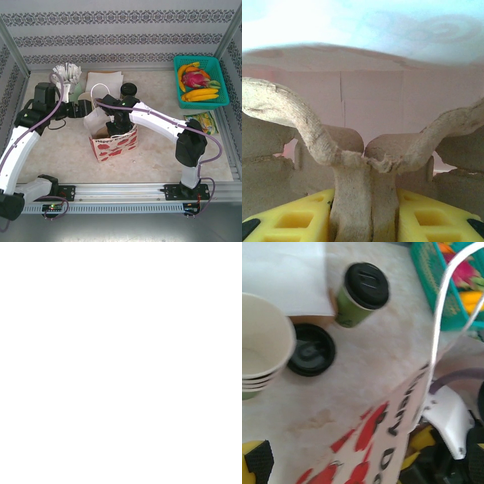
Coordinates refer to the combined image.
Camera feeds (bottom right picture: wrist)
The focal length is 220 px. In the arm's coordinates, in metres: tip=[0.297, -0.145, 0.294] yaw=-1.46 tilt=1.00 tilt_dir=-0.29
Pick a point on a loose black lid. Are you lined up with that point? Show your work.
Loose black lid: pixel (310, 350)
Going straight down, the gripper lands at: (267, 467)
Gap right in the picture ~ 0.031 m
Gap up in the picture ~ 0.188 m
Picture right, in the arm's axes = (cos(yaw), sin(yaw)) = (cos(-1.46), sin(-1.46)) = (0.111, -0.994)
Picture up, in the arm's axes = (-sin(yaw), cos(yaw)) = (0.994, 0.111)
Move = gap right * picture right + gap up * picture up = 0.031 * (0.111, -0.994) + 0.188 * (0.994, 0.111) = (0.190, -0.010) m
Goal = tip + move = (0.297, -0.145) + (0.190, -0.010) = (0.487, -0.155) m
Distance to move = sqrt(0.190**2 + (-0.010)**2) = 0.190 m
Lined up (within 0.02 m)? 0.190 >= 0.02, so no
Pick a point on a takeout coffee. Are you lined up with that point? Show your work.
Takeout coffee: pixel (361, 295)
Going straight down, the gripper lands at: (267, 467)
Gap right in the picture ~ 0.074 m
Gap up in the picture ~ 0.253 m
Picture right, in the arm's axes = (cos(yaw), sin(yaw)) = (cos(-1.46), sin(-1.46)) = (0.111, -0.994)
Picture up, in the arm's axes = (-sin(yaw), cos(yaw)) = (0.994, 0.111)
Move = gap right * picture right + gap up * picture up = 0.074 * (0.111, -0.994) + 0.253 * (0.994, 0.111) = (0.260, -0.045) m
Goal = tip + move = (0.297, -0.145) + (0.260, -0.045) = (0.557, -0.190) m
Distance to move = sqrt(0.260**2 + (-0.045)**2) = 0.264 m
Lined up (within 0.02 m)? 0.264 >= 0.02, so no
